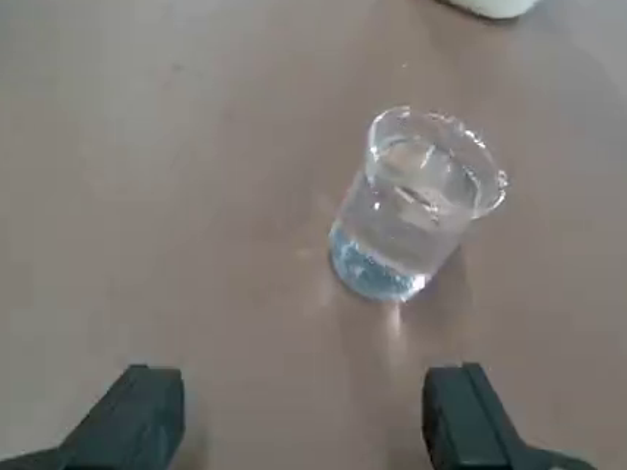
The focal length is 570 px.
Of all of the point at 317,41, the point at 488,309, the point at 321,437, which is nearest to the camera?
the point at 321,437

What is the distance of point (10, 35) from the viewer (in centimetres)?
29.6

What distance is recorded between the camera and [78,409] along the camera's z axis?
0.669 feet

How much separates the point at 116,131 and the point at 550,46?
1.136 feet

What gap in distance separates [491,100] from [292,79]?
0.140m

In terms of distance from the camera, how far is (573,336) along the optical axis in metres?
0.277

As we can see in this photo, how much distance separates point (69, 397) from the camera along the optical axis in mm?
205

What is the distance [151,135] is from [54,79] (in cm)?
5.8

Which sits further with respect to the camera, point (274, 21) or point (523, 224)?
point (274, 21)

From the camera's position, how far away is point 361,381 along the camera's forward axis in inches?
9.28

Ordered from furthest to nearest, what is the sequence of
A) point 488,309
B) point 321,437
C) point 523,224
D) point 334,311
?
point 523,224 > point 488,309 > point 334,311 > point 321,437

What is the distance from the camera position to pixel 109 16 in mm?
324

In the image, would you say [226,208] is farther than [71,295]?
Yes

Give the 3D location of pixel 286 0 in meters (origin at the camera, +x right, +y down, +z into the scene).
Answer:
(-0.019, -0.161, 0.380)

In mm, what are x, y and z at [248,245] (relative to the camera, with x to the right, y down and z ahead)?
(-29, 4, 260)

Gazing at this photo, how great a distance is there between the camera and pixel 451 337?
25.9 centimetres

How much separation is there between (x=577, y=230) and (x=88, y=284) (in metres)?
0.260

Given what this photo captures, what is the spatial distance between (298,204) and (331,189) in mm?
22

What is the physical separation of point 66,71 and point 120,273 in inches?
4.89

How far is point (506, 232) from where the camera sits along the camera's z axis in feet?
1.005

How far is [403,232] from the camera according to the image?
22.8 cm

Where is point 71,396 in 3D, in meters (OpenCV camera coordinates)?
(-0.084, 0.056, 0.206)

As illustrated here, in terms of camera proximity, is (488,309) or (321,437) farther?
(488,309)
